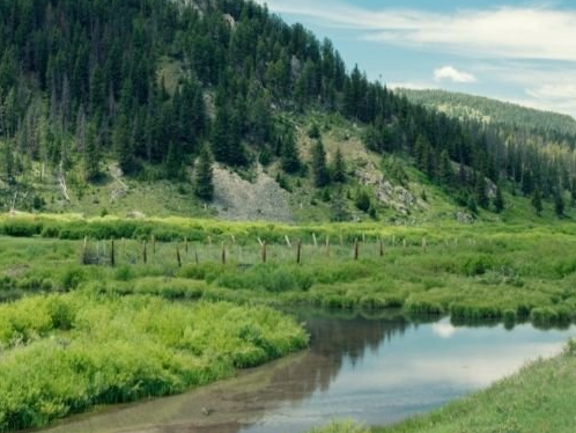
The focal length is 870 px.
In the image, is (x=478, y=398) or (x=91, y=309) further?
(x=91, y=309)

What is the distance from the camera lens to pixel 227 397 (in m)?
29.9

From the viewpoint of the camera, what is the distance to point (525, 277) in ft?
214

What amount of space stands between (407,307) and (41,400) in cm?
3168

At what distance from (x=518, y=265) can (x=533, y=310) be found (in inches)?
622

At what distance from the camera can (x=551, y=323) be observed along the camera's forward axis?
5087 centimetres

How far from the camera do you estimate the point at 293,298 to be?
54.9 meters

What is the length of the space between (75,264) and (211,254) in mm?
13367

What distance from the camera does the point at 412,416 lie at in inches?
1097

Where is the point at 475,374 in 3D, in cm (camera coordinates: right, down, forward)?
(747, 629, 3531)

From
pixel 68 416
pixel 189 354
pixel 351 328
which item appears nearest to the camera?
pixel 68 416

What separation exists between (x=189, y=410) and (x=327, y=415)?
444 cm

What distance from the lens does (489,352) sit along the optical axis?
41151 mm

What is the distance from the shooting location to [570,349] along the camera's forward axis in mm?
30068

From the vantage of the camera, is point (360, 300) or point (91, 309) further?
point (360, 300)

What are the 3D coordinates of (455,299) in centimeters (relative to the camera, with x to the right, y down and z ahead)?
(1046, 519, 5548)

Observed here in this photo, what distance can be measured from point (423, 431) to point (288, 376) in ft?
37.2

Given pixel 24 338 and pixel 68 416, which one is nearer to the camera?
pixel 68 416

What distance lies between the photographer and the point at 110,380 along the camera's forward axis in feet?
91.9

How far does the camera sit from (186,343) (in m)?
34.2

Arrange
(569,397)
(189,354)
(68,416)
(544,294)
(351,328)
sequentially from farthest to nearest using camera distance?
(544,294) > (351,328) > (189,354) > (68,416) > (569,397)

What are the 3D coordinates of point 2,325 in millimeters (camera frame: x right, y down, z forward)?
(-11256, 4326, 33871)

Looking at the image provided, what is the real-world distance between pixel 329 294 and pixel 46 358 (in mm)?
30104
